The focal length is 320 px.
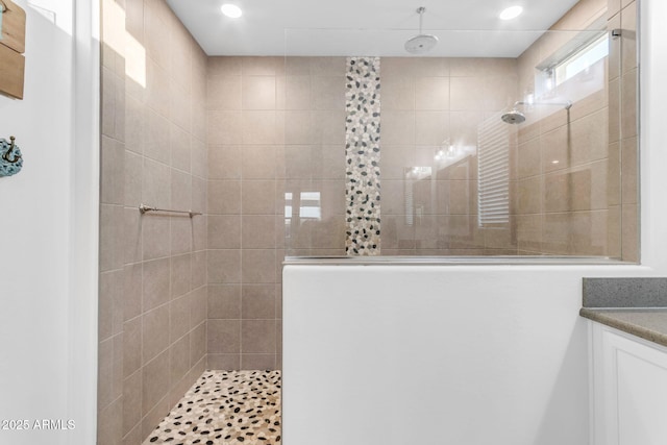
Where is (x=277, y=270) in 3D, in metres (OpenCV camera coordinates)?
(-0.48, 0.42, 2.79)

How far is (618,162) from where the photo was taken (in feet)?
4.80

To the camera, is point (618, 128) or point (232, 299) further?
point (232, 299)

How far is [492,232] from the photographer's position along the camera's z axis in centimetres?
152

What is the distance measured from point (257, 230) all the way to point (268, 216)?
0.51 ft

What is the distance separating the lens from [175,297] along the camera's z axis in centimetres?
225

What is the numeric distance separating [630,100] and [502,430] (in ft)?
5.03

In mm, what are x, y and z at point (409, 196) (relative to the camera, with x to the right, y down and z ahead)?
(357, -123, 1517)

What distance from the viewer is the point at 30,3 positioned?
1230 millimetres

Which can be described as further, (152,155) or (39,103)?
(152,155)

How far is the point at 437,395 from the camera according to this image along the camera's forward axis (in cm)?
133

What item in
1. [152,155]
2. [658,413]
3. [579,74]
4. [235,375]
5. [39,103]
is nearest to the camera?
[658,413]

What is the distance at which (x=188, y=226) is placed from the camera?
8.04ft

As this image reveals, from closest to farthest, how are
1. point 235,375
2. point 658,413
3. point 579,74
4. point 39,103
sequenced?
point 658,413 → point 39,103 → point 579,74 → point 235,375

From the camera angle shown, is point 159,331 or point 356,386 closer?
point 356,386

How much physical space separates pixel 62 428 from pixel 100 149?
121 cm

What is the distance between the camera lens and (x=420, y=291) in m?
1.33

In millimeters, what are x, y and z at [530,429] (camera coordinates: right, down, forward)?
(815, 856, 1326)

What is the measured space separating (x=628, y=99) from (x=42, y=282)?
260cm

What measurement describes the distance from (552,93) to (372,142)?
0.96m

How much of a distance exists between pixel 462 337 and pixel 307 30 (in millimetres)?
1530

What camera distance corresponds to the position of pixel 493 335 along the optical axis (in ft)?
4.41

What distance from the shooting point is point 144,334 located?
1.87m
